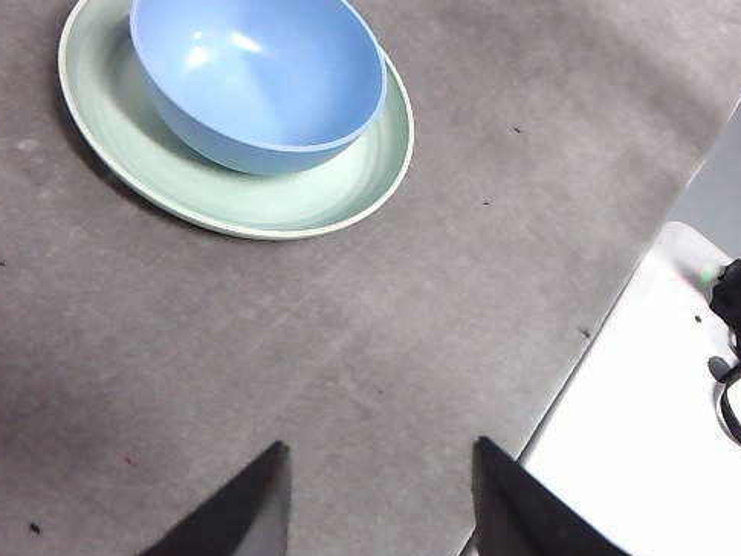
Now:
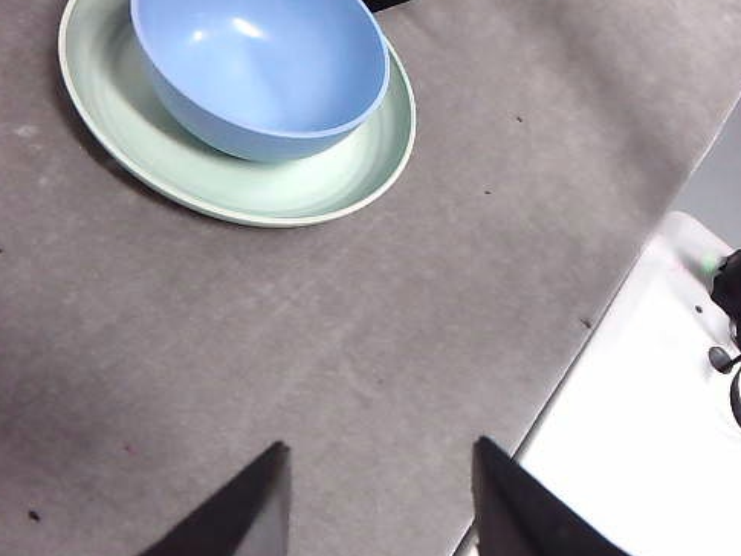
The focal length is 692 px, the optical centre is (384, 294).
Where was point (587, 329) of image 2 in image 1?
[586, 339]
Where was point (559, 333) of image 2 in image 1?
[558, 343]
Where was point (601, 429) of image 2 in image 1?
[600, 440]
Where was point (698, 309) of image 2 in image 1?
[698, 319]
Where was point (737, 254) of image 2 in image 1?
[735, 263]
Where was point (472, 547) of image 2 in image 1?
[473, 554]
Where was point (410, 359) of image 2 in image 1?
[409, 370]
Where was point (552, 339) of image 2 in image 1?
[551, 350]
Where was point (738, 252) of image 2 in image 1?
[737, 262]
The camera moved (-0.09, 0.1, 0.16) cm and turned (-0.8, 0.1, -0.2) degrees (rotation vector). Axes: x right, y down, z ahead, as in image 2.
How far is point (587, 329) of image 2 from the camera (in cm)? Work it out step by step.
Match in image 1: (586, 339)
Lens distortion: small
Without the rotation = (586, 339) rotated by (0.8, -0.1, 0.2) degrees = (584, 330)
Disparity in x = 584 - 587 = -3 px, too small to triangulate
Depth by eye ≈ 44.1 cm
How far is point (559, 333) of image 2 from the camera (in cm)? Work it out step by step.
Match in image 1: (558, 343)
Lens distortion: small
Without the rotation = (558, 343) rotated by (0.8, -0.1, 0.2) degrees = (556, 334)
Disparity in x = 556 - 559 = -3 px, too small to triangulate
Depth by eye ≈ 43.0 cm
